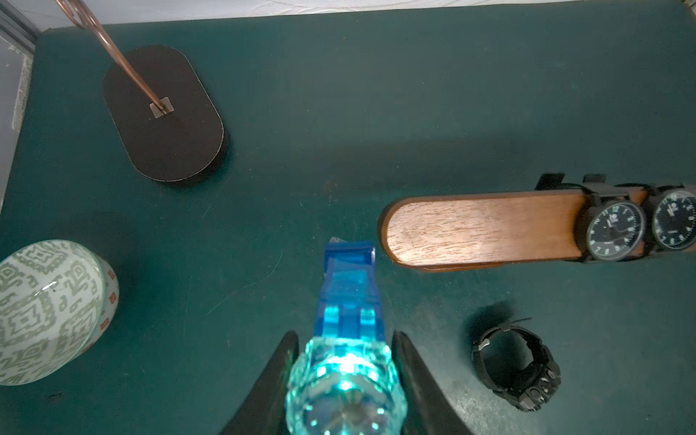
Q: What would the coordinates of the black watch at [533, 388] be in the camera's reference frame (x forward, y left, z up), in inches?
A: (9.1, -7.1, -6.3)
